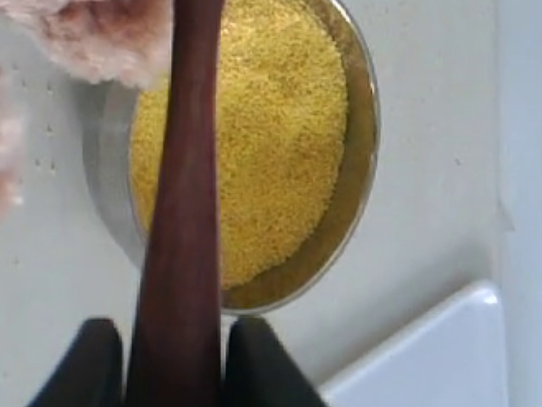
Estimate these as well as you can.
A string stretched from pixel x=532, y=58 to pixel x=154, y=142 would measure 32.5cm.
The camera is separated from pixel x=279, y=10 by 33.2cm.
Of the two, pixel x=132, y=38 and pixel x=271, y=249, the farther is pixel x=271, y=249.
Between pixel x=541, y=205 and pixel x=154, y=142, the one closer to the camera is pixel x=154, y=142.
